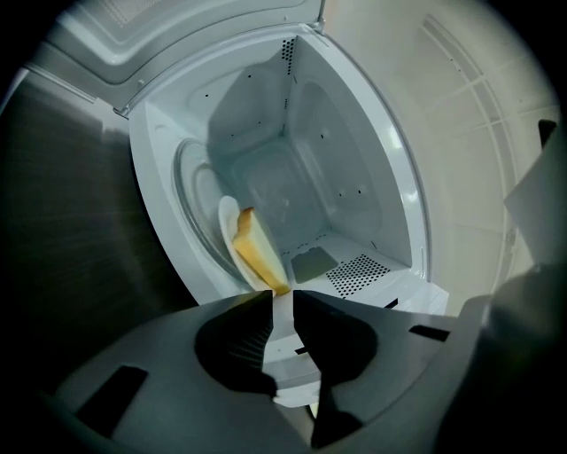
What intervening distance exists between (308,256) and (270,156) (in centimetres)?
26.1

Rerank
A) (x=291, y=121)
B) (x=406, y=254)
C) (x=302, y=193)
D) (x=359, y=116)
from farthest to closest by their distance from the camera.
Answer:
(x=302, y=193) → (x=291, y=121) → (x=406, y=254) → (x=359, y=116)

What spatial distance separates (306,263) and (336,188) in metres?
0.155

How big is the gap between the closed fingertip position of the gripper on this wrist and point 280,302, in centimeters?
6.7

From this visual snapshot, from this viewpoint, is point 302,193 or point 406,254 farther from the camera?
point 302,193

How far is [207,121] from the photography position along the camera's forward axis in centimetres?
16.5

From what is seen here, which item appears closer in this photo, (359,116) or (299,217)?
(359,116)

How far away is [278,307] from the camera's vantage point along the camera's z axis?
15.2 cm

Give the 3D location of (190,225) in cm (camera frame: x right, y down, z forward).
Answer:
(-7.6, 0.0, 9.7)

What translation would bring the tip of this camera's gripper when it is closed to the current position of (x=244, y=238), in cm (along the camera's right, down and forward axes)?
(-4.6, -4.1, 1.9)

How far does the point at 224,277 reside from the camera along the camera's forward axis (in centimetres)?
11.0

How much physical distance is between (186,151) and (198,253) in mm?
126

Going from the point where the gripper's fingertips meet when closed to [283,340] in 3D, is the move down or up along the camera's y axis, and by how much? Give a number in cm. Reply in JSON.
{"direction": "down", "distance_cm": 6.3}

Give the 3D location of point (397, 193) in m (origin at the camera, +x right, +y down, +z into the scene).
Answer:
(0.099, -0.028, 0.094)

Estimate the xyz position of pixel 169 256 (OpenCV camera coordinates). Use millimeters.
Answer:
(-94, 25, 90)

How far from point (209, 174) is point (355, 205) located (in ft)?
0.775

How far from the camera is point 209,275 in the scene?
0.097m

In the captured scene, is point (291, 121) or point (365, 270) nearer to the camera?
point (365, 270)

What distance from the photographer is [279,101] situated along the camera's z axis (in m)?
0.182

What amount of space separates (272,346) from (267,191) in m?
0.313

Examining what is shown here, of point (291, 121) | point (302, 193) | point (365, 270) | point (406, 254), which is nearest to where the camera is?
point (406, 254)

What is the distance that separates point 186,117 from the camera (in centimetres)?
12.8

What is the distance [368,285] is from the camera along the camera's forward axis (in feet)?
0.398

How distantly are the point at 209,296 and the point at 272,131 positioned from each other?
1.113 feet

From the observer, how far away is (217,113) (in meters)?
0.163

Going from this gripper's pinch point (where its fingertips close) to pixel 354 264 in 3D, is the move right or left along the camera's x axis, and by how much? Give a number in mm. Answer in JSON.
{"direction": "right", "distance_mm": 89}

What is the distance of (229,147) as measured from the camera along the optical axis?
0.270 m
